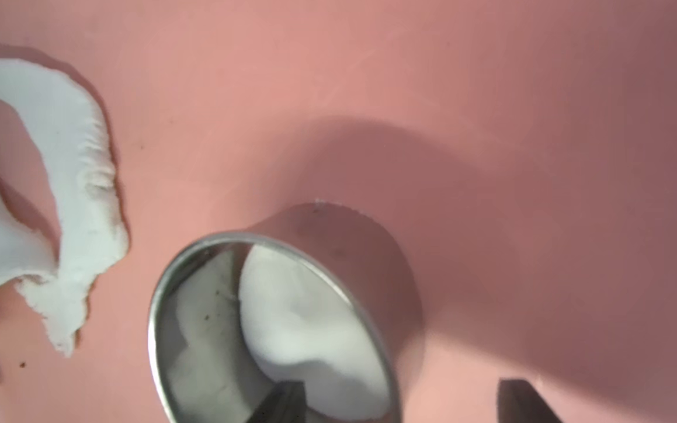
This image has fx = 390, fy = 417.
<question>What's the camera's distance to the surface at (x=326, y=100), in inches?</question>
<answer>4.7in</answer>
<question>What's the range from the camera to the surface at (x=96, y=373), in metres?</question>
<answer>0.190m</answer>
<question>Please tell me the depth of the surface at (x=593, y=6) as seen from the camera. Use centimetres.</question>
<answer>8.9cm</answer>
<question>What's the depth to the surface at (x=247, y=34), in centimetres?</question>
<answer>12.8cm</answer>
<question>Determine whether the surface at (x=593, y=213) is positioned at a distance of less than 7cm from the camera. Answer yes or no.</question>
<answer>No</answer>
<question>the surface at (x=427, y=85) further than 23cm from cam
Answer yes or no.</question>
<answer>No</answer>
